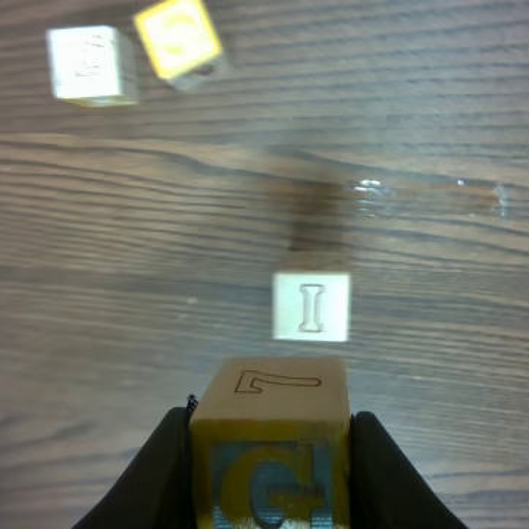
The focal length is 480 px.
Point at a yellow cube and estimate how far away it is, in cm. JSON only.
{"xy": [172, 24], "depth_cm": 21.0}
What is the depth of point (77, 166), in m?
0.26
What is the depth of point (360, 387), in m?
0.26
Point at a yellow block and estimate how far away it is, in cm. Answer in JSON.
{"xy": [271, 419], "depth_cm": 7.8}
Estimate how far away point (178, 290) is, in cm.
26.1
